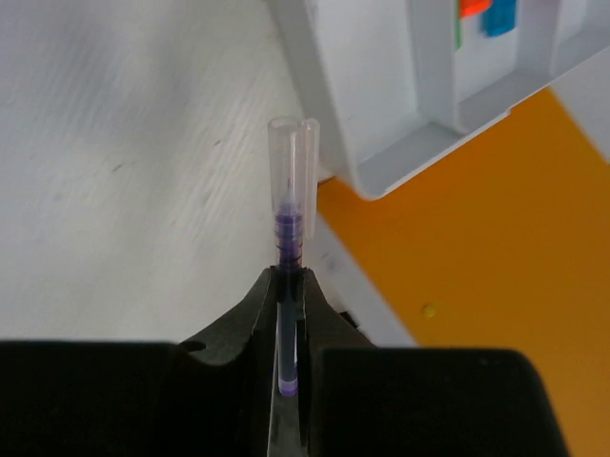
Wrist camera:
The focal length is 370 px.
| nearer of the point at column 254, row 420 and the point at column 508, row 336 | the point at column 254, row 420 |
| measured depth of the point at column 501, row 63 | 12 inches |
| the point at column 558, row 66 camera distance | 11 inches |
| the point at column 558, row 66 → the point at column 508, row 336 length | 8 inches |
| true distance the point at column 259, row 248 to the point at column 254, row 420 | 7 inches |
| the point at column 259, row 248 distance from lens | 11 inches |
